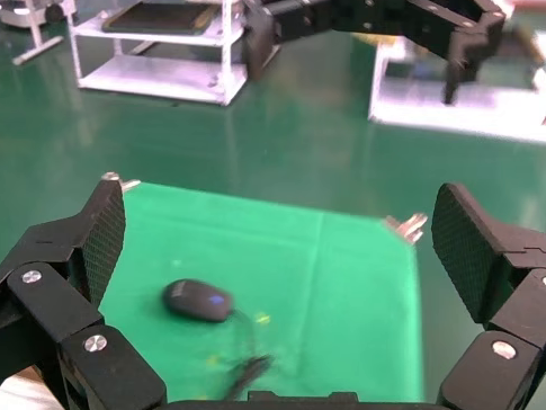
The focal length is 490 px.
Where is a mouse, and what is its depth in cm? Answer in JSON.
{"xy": [196, 301], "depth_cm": 67.1}
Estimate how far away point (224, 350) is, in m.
0.63
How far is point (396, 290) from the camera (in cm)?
70.6
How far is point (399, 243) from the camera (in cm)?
77.7
